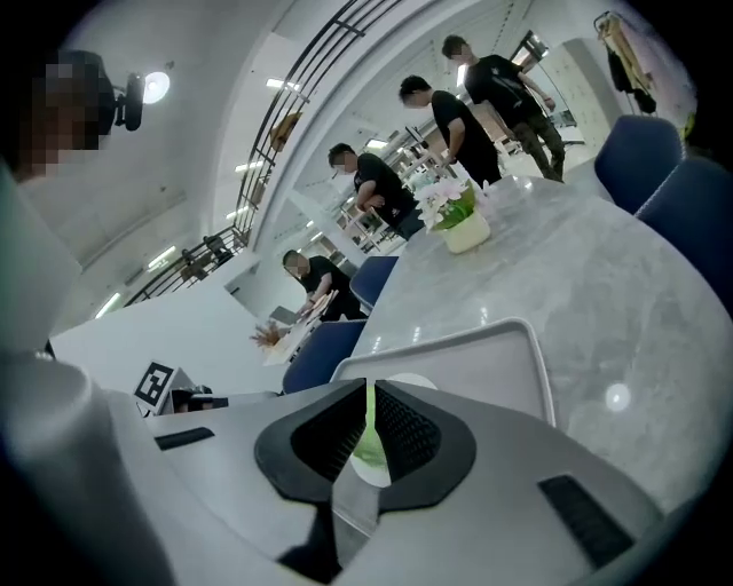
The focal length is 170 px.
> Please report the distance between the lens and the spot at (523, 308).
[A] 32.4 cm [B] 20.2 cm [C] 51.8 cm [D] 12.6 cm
B
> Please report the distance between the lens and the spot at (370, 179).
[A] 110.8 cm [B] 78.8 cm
A
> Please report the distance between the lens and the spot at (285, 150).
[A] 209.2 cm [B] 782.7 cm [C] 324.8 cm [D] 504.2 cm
A
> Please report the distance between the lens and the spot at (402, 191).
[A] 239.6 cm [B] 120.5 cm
B
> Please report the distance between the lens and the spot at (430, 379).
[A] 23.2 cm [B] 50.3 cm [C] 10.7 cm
A
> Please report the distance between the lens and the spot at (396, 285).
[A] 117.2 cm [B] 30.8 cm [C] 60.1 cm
C
